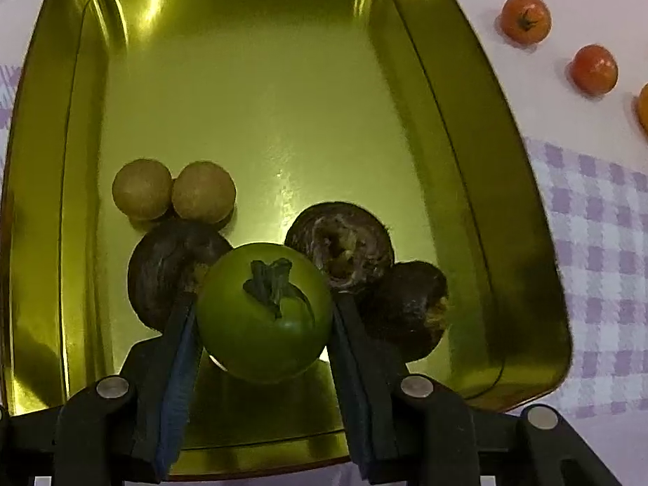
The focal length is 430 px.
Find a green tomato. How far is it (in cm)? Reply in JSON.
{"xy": [266, 305], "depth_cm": 9.7}
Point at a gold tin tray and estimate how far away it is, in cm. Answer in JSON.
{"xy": [297, 48], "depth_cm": 20.4}
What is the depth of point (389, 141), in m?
0.19
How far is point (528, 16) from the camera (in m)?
0.20
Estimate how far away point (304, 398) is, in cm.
14.4
